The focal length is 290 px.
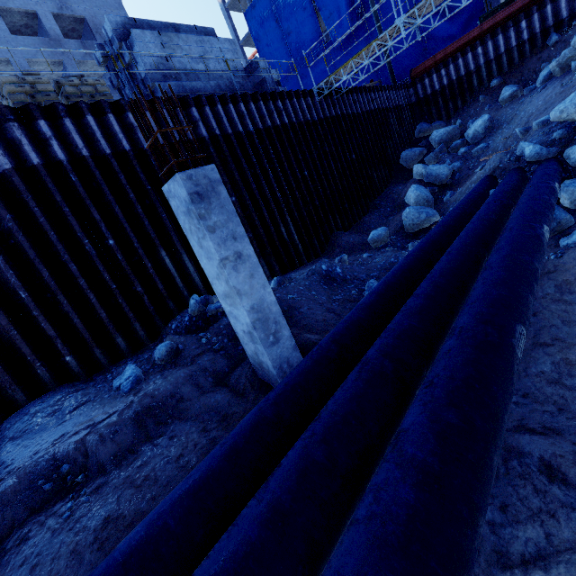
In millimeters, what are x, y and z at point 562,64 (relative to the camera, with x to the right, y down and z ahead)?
(11686, -9537, 12281)

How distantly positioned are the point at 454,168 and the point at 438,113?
310 inches

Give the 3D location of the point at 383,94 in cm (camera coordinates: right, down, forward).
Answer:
(572, -1157, 1719)

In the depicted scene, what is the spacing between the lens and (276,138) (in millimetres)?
11266

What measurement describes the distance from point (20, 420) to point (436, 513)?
23.5 ft

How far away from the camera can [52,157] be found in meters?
6.53

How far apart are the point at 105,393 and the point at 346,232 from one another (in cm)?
1056

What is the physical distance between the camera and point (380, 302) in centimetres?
459

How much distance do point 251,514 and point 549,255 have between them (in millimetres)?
7795

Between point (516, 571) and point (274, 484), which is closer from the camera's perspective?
point (274, 484)

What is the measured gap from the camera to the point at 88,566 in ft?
10.7

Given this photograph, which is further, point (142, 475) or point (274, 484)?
point (142, 475)

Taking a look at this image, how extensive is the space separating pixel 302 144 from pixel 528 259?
1015 cm

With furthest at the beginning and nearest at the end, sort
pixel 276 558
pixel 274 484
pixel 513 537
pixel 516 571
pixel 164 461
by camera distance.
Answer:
pixel 164 461 > pixel 513 537 > pixel 516 571 > pixel 274 484 > pixel 276 558

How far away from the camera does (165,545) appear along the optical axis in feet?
7.30

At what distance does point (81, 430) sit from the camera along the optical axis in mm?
4688

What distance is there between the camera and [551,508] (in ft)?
10.2

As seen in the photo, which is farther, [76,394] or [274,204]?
[274,204]

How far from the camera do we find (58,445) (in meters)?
4.54

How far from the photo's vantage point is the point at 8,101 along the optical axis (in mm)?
6922

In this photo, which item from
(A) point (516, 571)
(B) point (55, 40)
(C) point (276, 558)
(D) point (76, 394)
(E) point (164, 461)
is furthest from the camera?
(B) point (55, 40)

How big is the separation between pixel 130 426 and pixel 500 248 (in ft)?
21.3

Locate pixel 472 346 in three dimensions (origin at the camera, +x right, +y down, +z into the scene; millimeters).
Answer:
(1762, 564, 2758)
